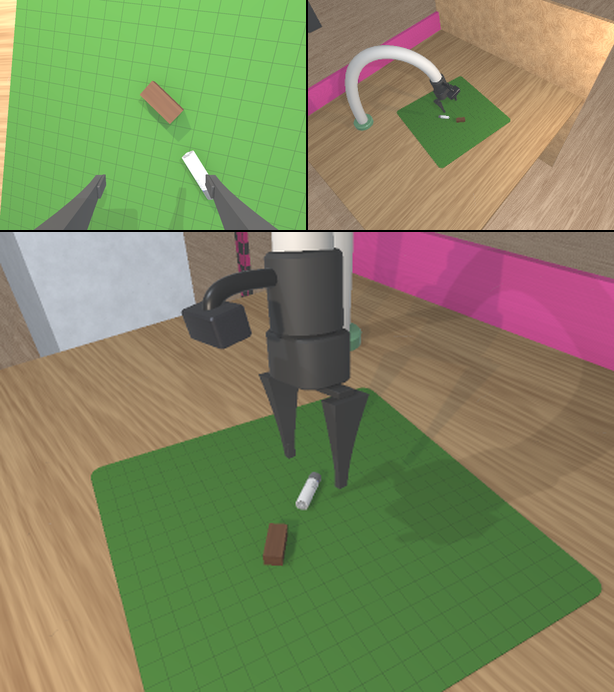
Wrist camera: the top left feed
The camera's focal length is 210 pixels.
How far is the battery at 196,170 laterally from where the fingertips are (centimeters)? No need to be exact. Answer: Maybe 4 centimeters to the right.
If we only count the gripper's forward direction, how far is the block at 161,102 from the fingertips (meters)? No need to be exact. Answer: Looks like 0.06 meters.
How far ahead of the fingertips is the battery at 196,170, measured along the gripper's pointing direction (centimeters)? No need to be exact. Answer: Estimated 5 centimeters.
